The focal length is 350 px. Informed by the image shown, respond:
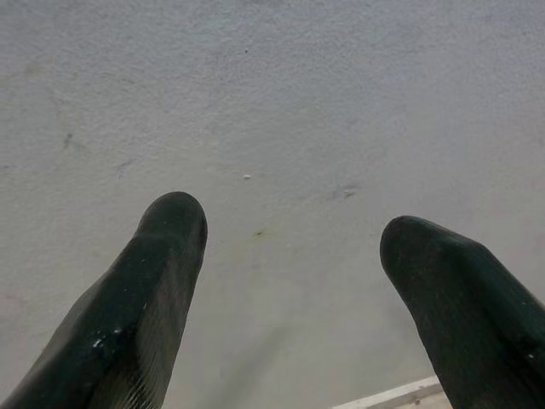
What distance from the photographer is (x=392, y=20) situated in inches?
7.74

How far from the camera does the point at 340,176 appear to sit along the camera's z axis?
262mm

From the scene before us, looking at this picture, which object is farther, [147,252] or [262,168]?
[262,168]

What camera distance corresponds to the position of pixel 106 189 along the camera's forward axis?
0.702 ft

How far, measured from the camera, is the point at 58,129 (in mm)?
183

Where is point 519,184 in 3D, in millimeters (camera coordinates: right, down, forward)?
(233, -20, 331)

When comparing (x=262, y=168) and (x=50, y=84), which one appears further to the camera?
(x=262, y=168)

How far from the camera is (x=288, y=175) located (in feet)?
0.813

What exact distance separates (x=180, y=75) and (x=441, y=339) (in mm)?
169

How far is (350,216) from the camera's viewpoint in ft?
0.969

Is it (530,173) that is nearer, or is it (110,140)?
(110,140)

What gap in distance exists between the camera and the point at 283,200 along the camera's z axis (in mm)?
262

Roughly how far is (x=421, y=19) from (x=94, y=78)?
18.2cm

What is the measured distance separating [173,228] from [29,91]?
0.468 ft

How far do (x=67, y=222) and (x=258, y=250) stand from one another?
0.140 m

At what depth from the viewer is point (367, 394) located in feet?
2.154

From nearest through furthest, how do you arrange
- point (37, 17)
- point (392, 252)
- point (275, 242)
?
point (392, 252), point (37, 17), point (275, 242)

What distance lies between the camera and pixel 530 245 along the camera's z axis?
0.419 m

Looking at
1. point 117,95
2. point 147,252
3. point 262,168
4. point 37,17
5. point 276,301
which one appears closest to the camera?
point 147,252

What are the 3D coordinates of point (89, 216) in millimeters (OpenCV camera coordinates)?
(-120, 8, 224)

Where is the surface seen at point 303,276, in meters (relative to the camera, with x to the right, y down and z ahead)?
(0.027, 0.068, 0.333)

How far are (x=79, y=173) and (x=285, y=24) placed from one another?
0.144 m

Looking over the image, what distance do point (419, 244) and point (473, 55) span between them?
0.199 m
